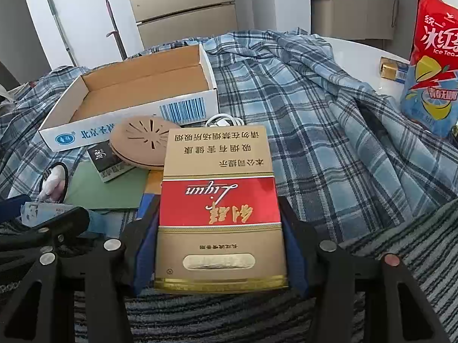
Operator: Ignore everything else; how wide is the box seen at column 219, row 231, in m? No need to be exact. Answer in a sentence.
Robot: The real-world width of the box seen at column 219, row 231 is close to 0.05 m.
Operator: Measure how far the box seen at column 219, row 231 and the beige round disc seen at column 139, row 140 are from each other. Answer in m. No need to be exact. Answer in a sentence.
Robot: The distance separating the box seen at column 219, row 231 and the beige round disc seen at column 139, row 140 is roughly 0.14 m.
Operator: Can you tell how far the beige round disc is from the camera, in m? No need to be exact. Answer in a sentence.
Robot: The distance from the camera to the beige round disc is 0.21 m.
